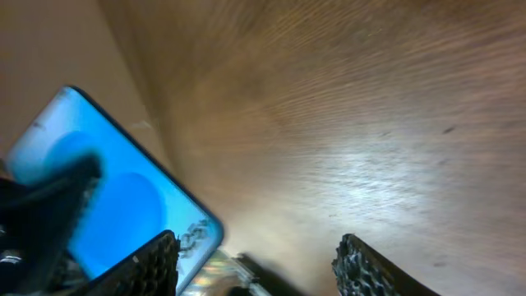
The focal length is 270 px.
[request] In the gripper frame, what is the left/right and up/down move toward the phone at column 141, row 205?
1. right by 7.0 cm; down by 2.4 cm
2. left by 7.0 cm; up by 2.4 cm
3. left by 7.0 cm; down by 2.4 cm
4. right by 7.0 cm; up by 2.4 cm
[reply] 3. left by 7.0 cm; down by 2.4 cm
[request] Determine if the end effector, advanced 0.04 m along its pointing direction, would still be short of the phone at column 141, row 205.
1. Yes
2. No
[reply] 1. Yes
